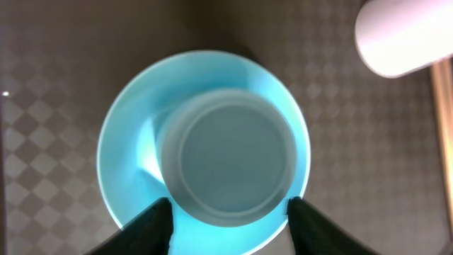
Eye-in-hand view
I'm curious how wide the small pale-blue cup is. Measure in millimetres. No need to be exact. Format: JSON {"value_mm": 48}
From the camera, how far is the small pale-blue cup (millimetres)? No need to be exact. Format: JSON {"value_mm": 78}
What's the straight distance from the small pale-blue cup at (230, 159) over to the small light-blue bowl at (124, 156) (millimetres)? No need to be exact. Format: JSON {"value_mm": 82}
